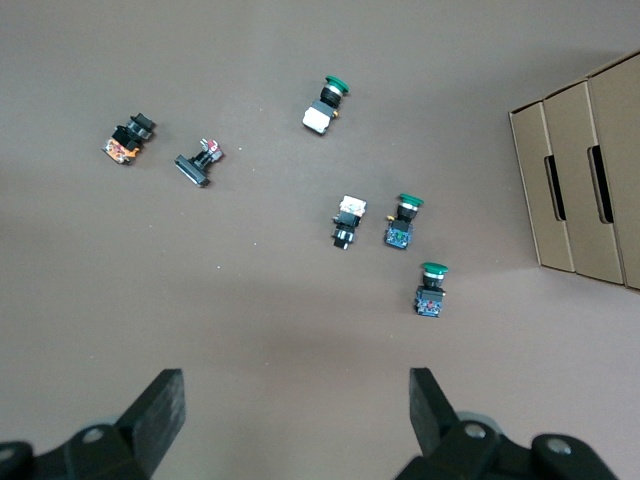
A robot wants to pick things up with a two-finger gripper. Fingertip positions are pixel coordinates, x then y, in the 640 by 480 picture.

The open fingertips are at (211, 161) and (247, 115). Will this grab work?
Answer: No

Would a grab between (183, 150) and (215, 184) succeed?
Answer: Yes

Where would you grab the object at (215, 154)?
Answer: [[194, 189], [213, 134]]

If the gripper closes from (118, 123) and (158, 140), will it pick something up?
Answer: Yes

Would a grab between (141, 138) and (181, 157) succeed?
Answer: No

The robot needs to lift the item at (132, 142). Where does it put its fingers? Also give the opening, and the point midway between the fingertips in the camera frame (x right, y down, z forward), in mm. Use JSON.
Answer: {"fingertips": [[116, 123], [149, 154]], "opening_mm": 67, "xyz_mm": [-283, -153, 575]}

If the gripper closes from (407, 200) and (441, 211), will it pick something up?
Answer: No

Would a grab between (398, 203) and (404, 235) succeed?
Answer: No

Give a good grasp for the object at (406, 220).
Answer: [[383, 214], [418, 226]]

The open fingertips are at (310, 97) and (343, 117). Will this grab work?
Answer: Yes

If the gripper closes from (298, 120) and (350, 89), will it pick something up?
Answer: Yes

